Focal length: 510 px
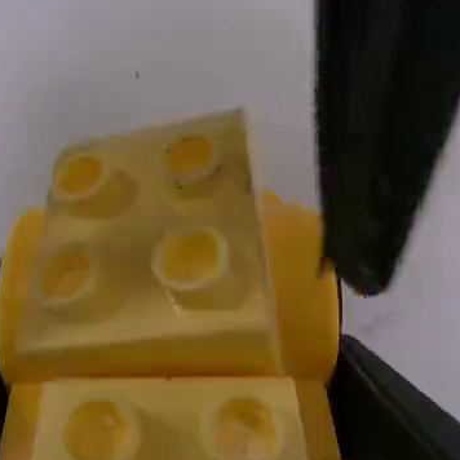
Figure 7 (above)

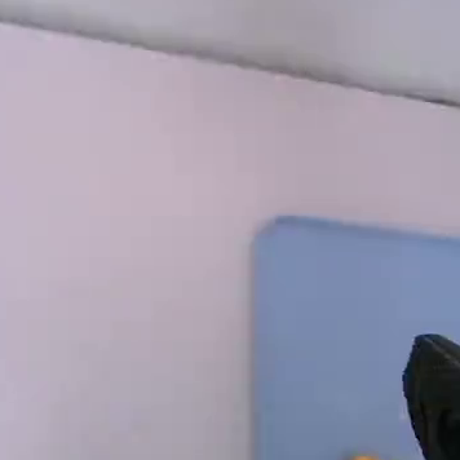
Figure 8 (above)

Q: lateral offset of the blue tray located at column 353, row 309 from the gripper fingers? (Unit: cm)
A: Roughly 14.9 centimeters to the right for the blue tray located at column 353, row 309.
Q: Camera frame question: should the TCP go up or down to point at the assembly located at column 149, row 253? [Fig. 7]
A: In the picture, up.
